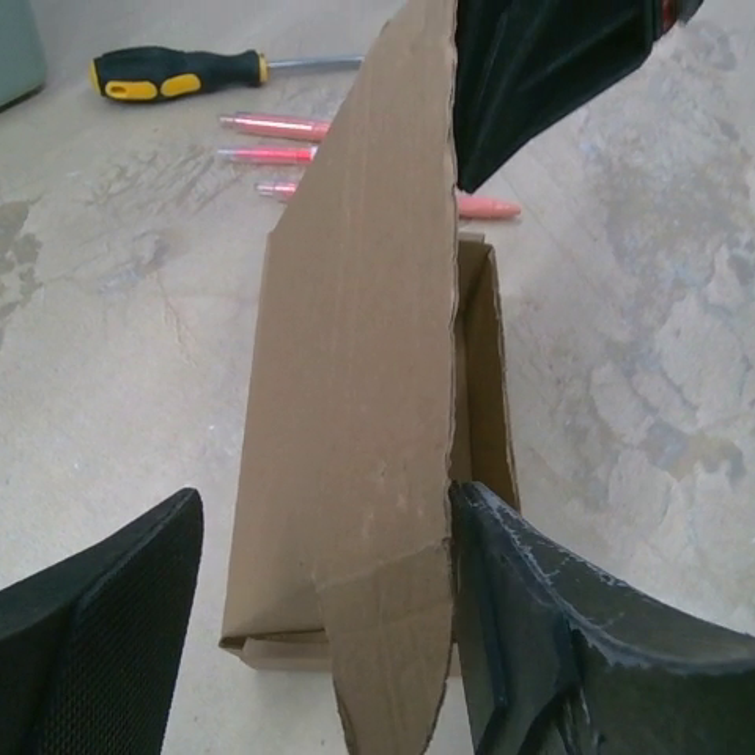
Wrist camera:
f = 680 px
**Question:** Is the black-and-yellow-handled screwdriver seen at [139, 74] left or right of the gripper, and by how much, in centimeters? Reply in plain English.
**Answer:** With respect to the gripper tips, the lateral displacement of the black-and-yellow-handled screwdriver seen at [139, 74] is 12.4 centimeters left.

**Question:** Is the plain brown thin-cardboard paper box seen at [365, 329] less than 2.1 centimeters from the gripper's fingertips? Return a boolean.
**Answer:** False

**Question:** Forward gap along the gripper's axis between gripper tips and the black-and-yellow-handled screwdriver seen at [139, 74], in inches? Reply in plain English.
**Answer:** Along the tool axis, the black-and-yellow-handled screwdriver seen at [139, 74] sits beyond the tool tip by 12.3 inches.

